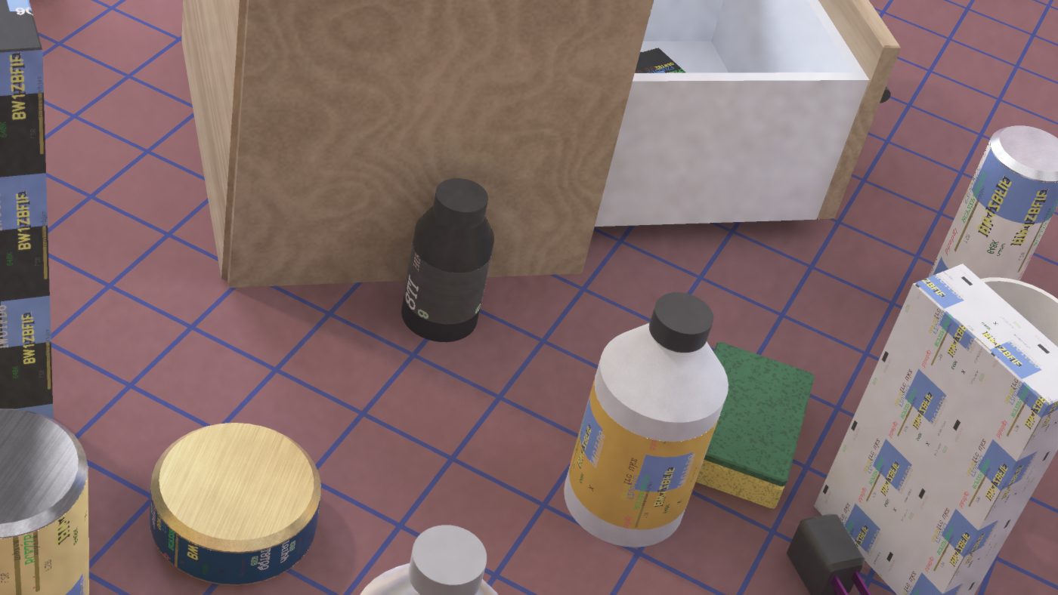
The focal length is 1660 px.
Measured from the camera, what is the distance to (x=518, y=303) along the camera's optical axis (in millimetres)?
1021

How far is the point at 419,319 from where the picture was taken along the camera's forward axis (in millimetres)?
978

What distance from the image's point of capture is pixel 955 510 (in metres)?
0.845

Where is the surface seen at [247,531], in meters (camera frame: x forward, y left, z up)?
(0.813, 0.138, -0.115)

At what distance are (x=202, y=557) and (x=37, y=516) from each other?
0.122 meters

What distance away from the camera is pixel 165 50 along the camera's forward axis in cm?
114.9

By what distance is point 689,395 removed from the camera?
2.718 feet

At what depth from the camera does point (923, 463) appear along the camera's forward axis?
854 millimetres

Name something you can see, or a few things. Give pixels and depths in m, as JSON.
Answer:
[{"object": "sponge", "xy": [756, 426], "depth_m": 0.941}, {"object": "bottle", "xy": [648, 426], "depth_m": 0.832}]

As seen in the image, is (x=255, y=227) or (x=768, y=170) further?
(x=768, y=170)

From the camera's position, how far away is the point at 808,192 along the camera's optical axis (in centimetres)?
108.9

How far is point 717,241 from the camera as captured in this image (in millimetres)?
1100

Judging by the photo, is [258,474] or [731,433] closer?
[258,474]

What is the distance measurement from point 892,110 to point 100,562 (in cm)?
70.1

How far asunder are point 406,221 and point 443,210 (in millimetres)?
60

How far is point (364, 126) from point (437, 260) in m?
0.086

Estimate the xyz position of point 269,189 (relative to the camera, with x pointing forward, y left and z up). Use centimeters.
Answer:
(94.2, 14.7, 6.2)

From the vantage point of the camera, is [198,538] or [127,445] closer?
[198,538]
